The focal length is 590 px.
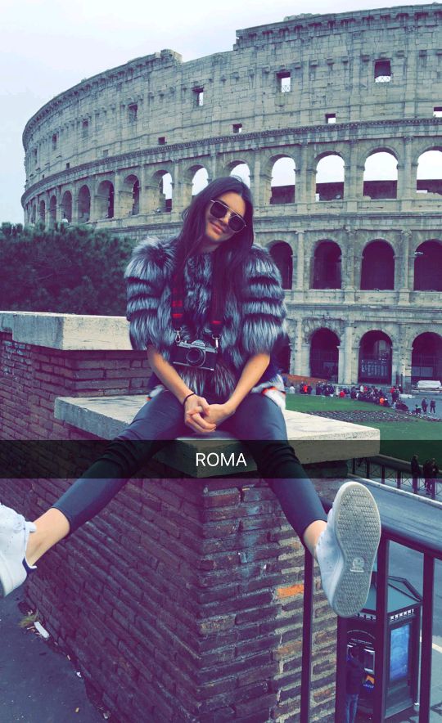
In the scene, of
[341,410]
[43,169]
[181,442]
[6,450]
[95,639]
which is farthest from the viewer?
[43,169]

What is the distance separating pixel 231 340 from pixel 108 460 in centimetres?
84

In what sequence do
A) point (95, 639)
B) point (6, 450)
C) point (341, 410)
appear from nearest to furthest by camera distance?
point (95, 639) < point (6, 450) < point (341, 410)

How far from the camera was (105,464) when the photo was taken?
8.00 feet

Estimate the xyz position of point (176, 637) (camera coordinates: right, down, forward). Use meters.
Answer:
(-0.22, 1.35, 2.91)

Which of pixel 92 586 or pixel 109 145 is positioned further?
pixel 109 145

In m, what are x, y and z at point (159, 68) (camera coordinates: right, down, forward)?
(-3.89, -18.47, 37.38)

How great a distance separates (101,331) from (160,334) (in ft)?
4.48

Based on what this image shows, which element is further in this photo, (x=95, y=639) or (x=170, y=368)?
(x=95, y=639)

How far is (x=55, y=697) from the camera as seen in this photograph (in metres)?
3.42

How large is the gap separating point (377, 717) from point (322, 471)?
4.18 ft

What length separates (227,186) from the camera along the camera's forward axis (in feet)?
9.62

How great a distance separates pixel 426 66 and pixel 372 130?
14.1 ft

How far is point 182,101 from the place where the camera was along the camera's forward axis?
36656 mm

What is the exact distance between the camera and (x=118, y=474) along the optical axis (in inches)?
96.4

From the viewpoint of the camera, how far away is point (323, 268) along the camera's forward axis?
37031 mm

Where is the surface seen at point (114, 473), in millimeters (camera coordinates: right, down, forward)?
(-439, 459, 2439)

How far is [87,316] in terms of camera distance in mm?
4047

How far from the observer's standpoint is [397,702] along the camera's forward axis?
645 centimetres

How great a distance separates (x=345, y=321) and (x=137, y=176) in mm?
17118

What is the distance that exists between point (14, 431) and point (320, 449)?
339 cm

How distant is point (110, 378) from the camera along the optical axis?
4418 millimetres
